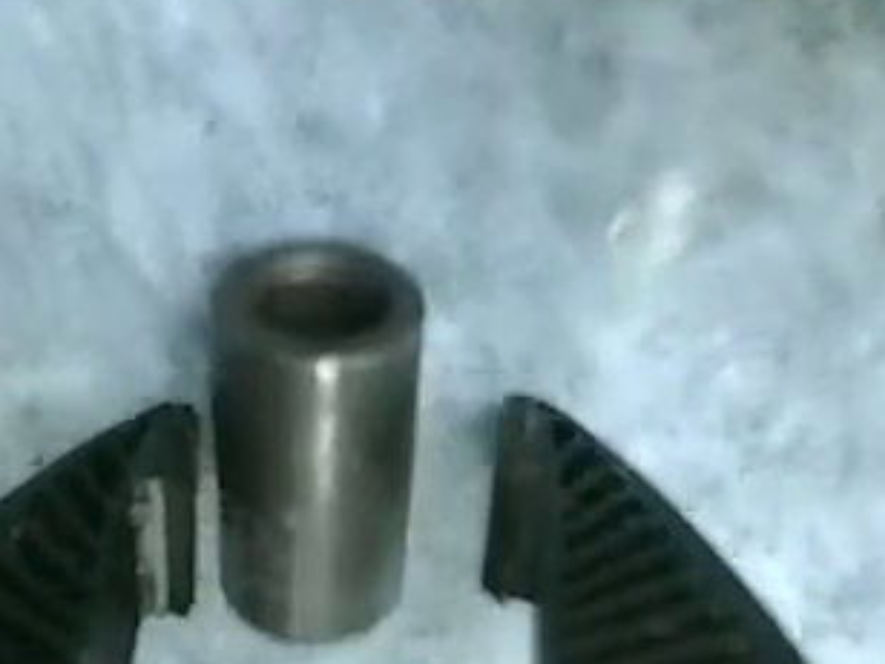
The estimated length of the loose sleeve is 3.7 cm.
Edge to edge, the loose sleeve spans 1.7 cm.
